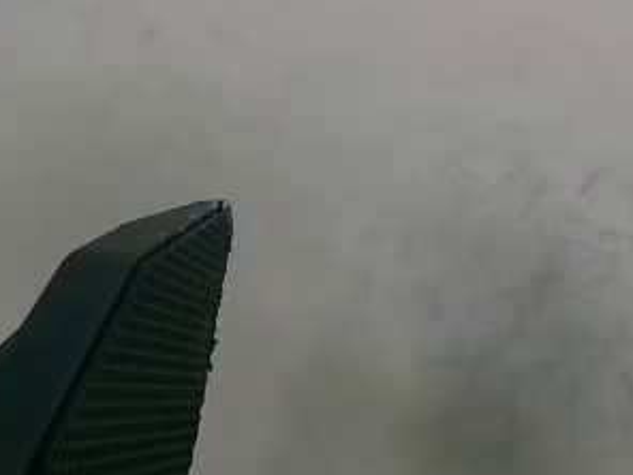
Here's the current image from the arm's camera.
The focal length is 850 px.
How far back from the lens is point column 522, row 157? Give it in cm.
17.3
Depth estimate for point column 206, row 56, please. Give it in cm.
20.4
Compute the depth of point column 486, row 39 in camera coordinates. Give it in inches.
7.7
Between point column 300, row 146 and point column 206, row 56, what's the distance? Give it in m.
0.040
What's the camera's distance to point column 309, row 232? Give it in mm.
168
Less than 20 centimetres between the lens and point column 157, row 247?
Yes
